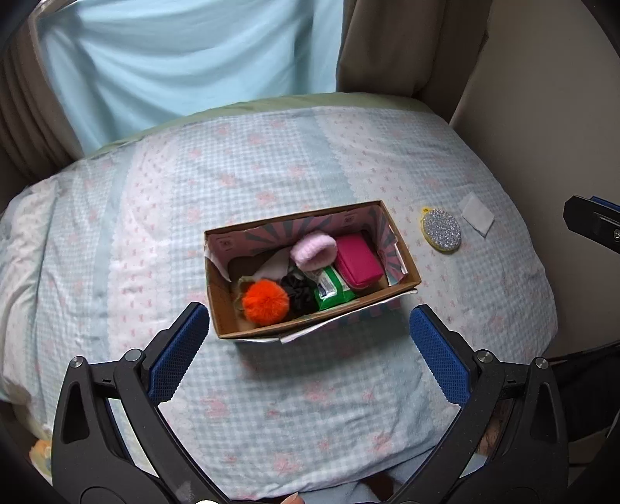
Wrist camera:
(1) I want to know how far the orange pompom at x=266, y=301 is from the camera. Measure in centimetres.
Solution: About 34.3 cm.
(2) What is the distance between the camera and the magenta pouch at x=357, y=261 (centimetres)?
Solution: Close to 40.9 cm.
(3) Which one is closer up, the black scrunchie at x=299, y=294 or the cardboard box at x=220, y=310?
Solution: The cardboard box is nearer the lens.
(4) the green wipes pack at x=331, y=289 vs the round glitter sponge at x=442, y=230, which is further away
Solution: The round glitter sponge is the more distant one.
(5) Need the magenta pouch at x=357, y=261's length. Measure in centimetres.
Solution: Best guess, 10.9 cm.
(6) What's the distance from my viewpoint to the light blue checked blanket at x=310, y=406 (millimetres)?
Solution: Estimated at 322 mm.
